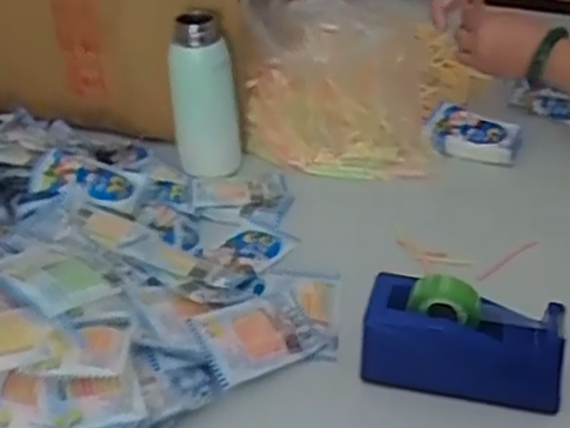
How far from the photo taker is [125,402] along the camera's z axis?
20.57 inches

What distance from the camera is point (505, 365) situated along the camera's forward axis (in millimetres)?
555

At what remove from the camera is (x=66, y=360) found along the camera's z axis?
53.6cm

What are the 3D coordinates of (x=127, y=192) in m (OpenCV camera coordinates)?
(-0.148, -0.020, 0.744)

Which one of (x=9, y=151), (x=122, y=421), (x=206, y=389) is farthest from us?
(x=9, y=151)

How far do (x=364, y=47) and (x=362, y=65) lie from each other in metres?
0.02

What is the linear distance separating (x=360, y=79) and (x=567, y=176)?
26.0 cm

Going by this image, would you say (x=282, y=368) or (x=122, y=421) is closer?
(x=122, y=421)

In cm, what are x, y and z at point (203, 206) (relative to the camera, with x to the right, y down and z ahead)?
(-8.0, -0.7, 78.0)

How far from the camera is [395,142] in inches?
33.83

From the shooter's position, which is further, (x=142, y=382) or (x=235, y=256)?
(x=235, y=256)

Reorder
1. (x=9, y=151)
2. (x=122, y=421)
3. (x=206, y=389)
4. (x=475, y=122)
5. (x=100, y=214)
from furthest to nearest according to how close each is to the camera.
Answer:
1. (x=475, y=122)
2. (x=9, y=151)
3. (x=100, y=214)
4. (x=206, y=389)
5. (x=122, y=421)

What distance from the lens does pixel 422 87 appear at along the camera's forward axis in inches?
38.01

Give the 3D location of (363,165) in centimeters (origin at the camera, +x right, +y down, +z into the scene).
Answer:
(8.5, -5.3, 83.6)

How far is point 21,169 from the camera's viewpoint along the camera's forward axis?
0.74 meters

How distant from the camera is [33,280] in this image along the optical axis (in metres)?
0.59

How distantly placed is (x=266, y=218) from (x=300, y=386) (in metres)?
0.23

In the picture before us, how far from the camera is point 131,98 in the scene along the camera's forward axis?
88.4 centimetres

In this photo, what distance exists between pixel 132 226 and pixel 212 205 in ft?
0.34

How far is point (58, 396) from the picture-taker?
1.694 feet

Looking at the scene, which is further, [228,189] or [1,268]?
[228,189]

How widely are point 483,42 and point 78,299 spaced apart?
1.716 ft

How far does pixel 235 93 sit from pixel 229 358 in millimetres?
344
